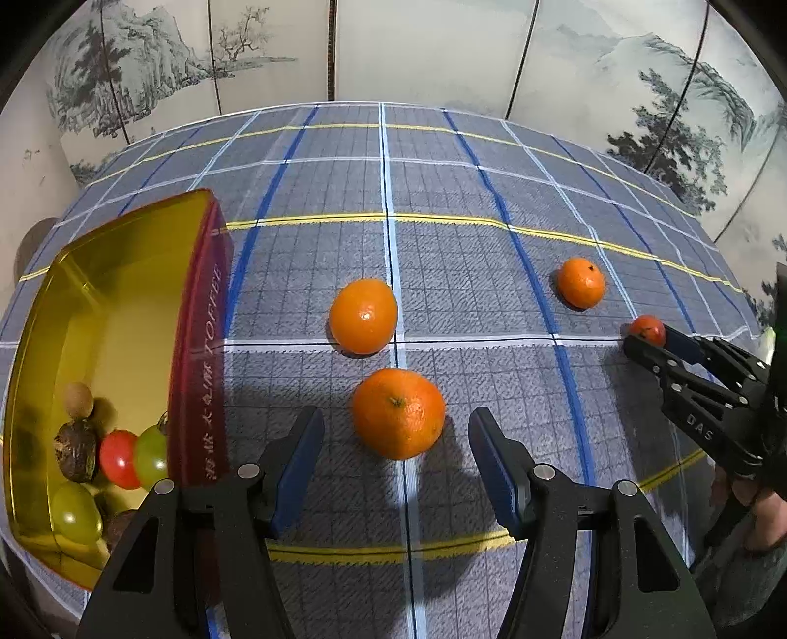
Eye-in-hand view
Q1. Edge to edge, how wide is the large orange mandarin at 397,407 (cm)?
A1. 3.9

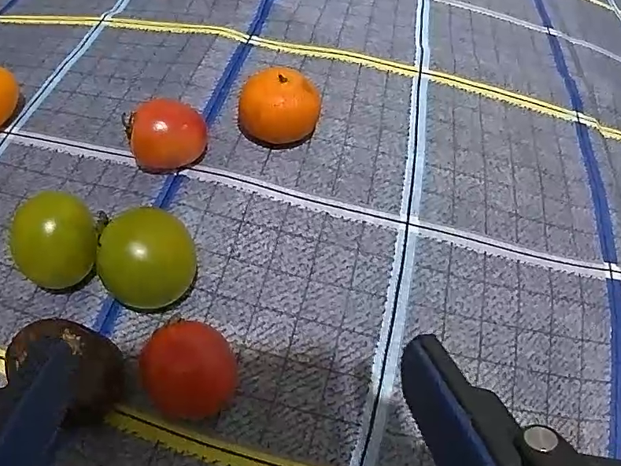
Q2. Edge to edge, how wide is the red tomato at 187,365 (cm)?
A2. 3.1

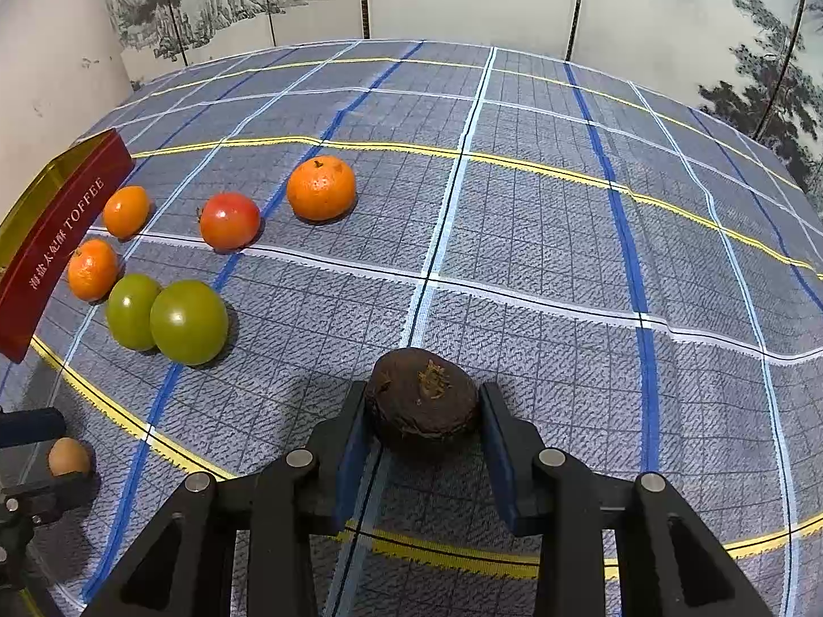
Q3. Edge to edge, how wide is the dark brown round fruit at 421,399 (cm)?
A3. 3.7

